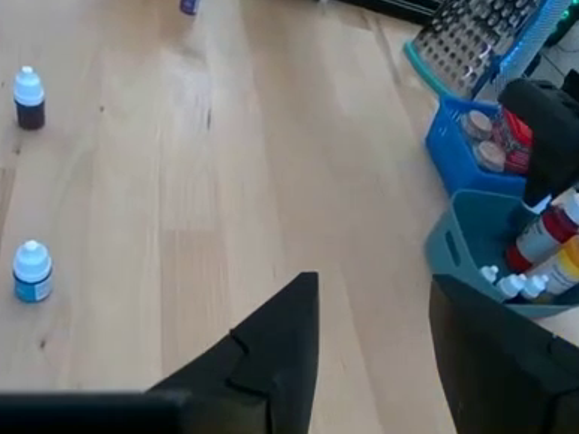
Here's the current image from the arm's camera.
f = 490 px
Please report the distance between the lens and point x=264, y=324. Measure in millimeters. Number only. 78
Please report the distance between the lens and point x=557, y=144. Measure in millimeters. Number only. 281
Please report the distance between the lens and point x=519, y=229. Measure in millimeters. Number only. 468
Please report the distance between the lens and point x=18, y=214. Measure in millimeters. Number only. 331
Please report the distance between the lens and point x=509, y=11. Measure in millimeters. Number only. 544
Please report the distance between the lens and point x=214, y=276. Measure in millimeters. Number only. 353
